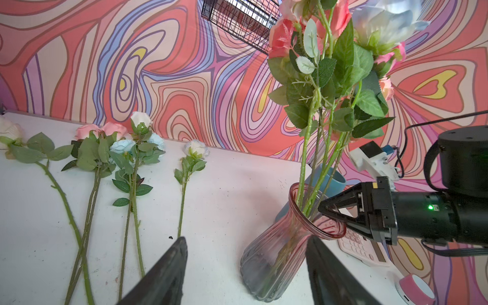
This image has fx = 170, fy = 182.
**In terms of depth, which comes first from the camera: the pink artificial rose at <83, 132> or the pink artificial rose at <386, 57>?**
I'd say the pink artificial rose at <386, 57>.

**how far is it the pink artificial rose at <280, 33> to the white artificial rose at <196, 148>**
~403 mm

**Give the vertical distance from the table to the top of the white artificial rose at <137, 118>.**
Its top is 97 mm up.

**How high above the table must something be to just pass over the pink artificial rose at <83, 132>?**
It reaches 47 mm.

